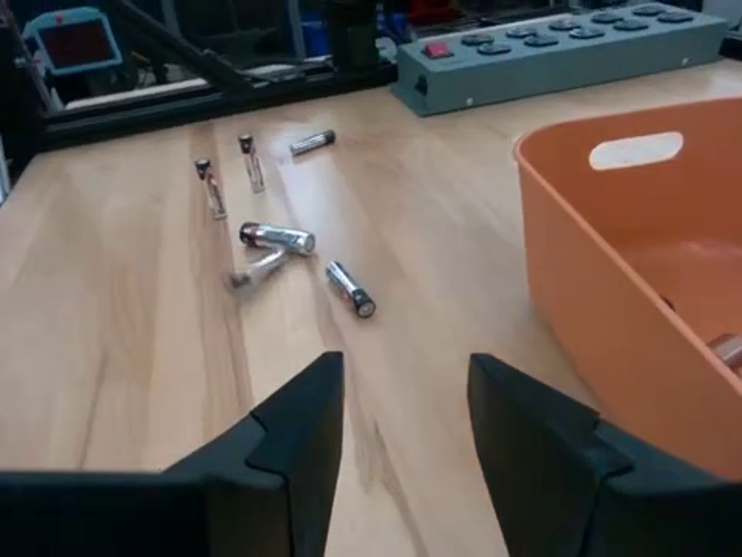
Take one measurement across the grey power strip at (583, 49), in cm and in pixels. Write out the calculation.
True size ~ 32.9 cm
Opposite edges: (397, 80), (726, 27)
Apparent size = sqrt((726 - 397)**2 + (80 - 27)**2) = 333 px
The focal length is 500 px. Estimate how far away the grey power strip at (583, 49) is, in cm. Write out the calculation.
Distance = focal length * true size / apparent size = 500 * 32.9 / 333 = 49.4 cm
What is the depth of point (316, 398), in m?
0.081
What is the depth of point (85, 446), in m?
0.210
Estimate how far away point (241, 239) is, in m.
0.326
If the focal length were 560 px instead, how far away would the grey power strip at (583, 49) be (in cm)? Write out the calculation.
Distance = focal length * true size / apparent size = 560 * 32.9 / 333 = 55.3 cm
